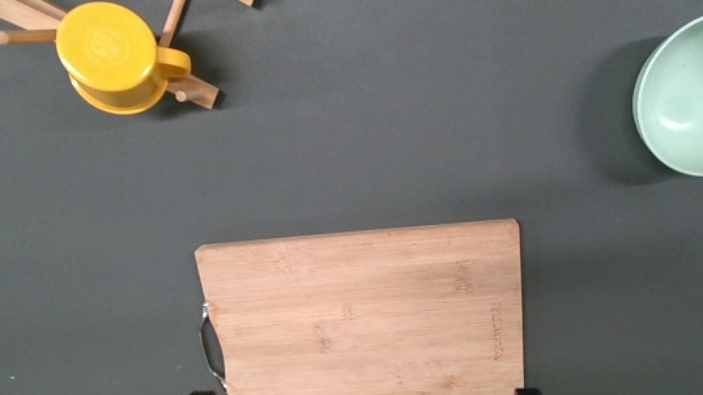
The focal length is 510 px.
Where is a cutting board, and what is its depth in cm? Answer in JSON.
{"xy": [386, 330], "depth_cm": 54.0}
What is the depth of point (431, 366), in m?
0.551
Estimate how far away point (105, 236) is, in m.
0.532
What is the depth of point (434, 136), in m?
0.491
